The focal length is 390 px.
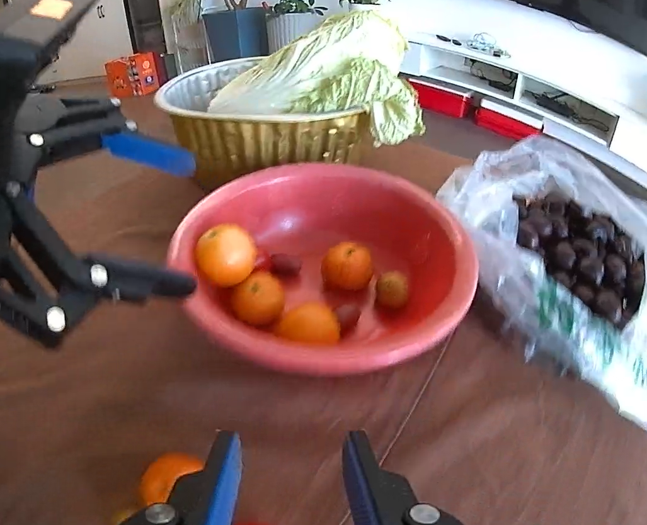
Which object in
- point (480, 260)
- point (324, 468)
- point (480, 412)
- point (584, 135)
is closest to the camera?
point (324, 468)

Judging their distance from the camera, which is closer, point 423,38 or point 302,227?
point 302,227

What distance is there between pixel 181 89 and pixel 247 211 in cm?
23.7

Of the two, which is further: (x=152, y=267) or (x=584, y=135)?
(x=584, y=135)

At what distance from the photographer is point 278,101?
1.080 ft

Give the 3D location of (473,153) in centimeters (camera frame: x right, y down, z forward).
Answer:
(67.8, -52.1, 162.8)

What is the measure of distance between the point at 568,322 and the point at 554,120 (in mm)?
1878

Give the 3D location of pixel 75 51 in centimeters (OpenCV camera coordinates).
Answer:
(-247.8, -244.0, 304.8)

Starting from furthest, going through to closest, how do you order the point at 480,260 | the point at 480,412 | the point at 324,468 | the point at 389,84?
the point at 389,84
the point at 480,260
the point at 480,412
the point at 324,468

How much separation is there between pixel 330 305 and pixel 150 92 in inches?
113.43

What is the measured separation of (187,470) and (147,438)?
5.6 cm

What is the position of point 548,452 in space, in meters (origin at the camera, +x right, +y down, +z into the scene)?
(0.146, 0.110, 0.191)

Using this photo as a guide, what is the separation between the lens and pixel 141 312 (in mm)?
266

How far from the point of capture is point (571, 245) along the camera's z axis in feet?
0.957

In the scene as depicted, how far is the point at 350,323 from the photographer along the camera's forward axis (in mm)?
252

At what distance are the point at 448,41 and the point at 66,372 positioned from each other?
2.203 m

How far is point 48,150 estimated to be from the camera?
0.152 m

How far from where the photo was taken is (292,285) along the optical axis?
28.9cm

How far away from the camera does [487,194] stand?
0.945 feet

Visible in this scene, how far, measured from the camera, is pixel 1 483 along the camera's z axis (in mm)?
153

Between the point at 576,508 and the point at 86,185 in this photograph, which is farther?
the point at 86,185

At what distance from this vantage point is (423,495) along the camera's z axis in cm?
17.5

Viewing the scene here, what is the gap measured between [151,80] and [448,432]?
301.0cm
